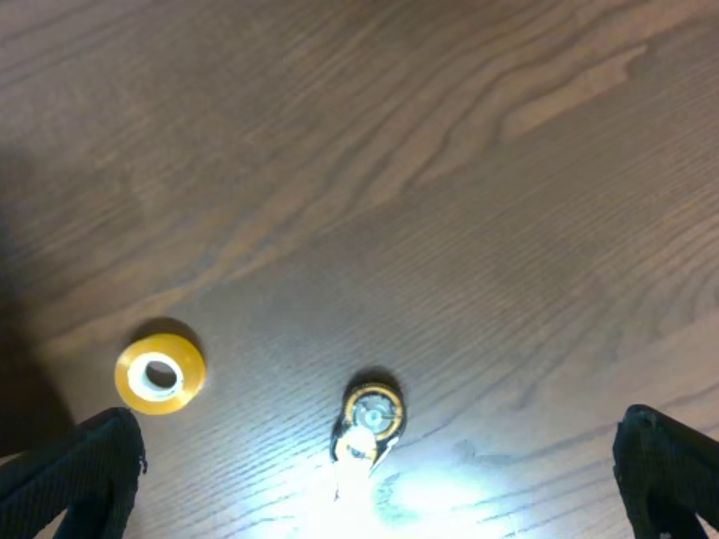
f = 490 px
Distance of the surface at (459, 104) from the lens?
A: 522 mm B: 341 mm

B

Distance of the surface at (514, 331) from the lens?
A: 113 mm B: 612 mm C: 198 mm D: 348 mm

D

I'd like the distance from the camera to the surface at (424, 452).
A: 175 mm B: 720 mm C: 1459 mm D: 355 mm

D

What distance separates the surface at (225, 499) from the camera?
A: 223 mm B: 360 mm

B

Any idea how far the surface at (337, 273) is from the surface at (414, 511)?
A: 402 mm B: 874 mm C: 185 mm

C

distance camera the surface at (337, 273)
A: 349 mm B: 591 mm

A

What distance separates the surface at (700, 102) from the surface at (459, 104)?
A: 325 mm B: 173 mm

B

